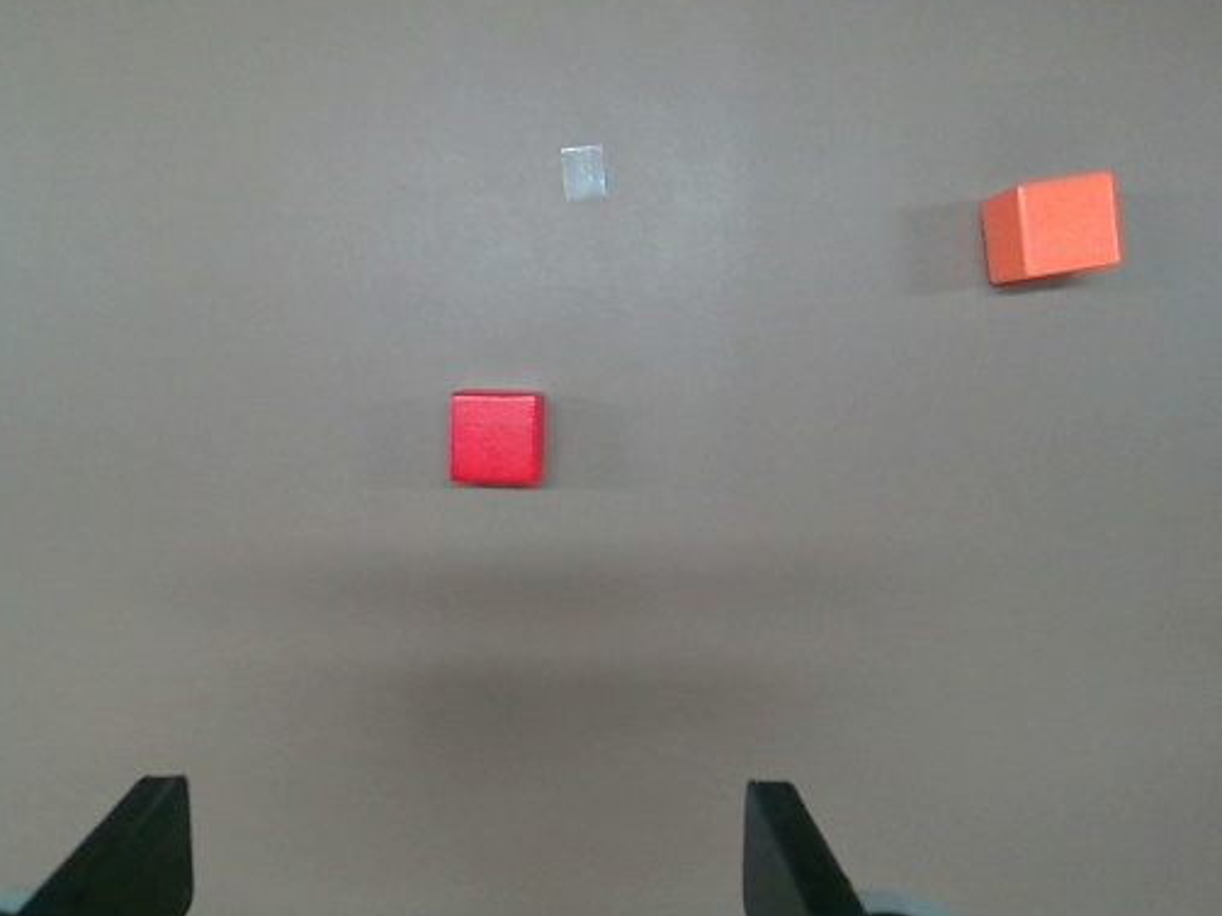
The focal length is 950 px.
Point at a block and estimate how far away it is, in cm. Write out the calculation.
Pixel: (1043, 227)
Endpoints: (1043, 182), (1059, 273)
Size in the image = √((1059 − 1043)² + (273 − 182)²) = 92 px
True size ≈ 4.9 cm
Distance = focal length × true size ÷ size in the image = 950 × 4.9 ÷ 92 = 50.6 cm
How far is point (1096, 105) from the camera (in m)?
0.533
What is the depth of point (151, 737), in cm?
59.8
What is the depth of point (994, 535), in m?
0.557
